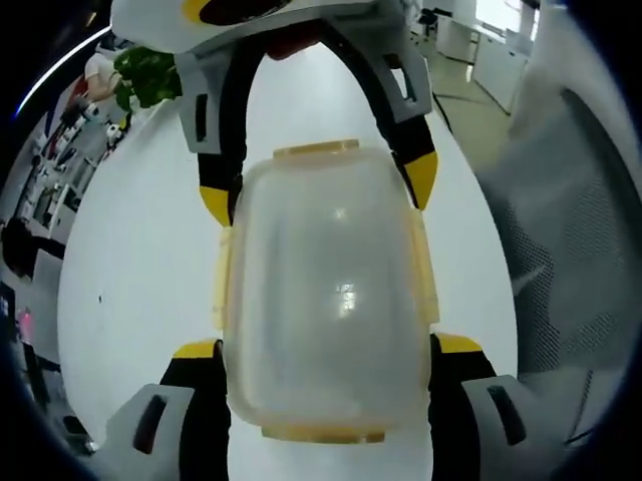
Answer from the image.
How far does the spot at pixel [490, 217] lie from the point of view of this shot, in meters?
0.178 m.
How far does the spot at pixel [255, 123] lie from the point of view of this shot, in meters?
0.283 m.
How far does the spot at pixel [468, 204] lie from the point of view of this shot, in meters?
0.188 m.
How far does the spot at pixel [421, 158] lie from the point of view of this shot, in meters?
0.098 m.
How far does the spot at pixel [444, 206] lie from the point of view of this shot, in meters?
0.190 m.
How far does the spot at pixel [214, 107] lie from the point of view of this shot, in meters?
0.072 m.
